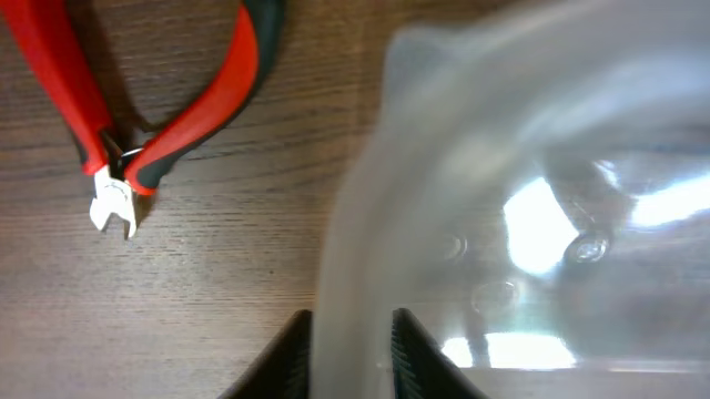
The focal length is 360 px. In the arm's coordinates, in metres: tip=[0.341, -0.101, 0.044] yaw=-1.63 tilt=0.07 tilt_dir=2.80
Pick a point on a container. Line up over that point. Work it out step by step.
Container: at (521, 222)
Spot straight below the gripper: (357, 216)
Gap right in the image ≈ 0.066 m
Gap up in the image ≈ -0.002 m
Image right, in the arm's axes = (cos(yaw), sin(yaw)) = (cos(-1.63), sin(-1.63)) = (-0.059, -0.998)
Image up, in the arm's axes = (-sin(yaw), cos(yaw)) = (0.998, -0.059)
Move = gap right × image right + gap up × image up = 0.066 × (-0.059, -0.998) + (-0.002) × (0.998, -0.059) = (-0.006, -0.066) m
Goal = tip + move = (0.341, -0.101) + (-0.006, -0.066) = (0.335, -0.167) m
Length of the move = √((-0.006)² + (-0.066)²) = 0.066 m
Lined up to begin with (within 0.02 m)? 0.066 ≥ 0.02, so no
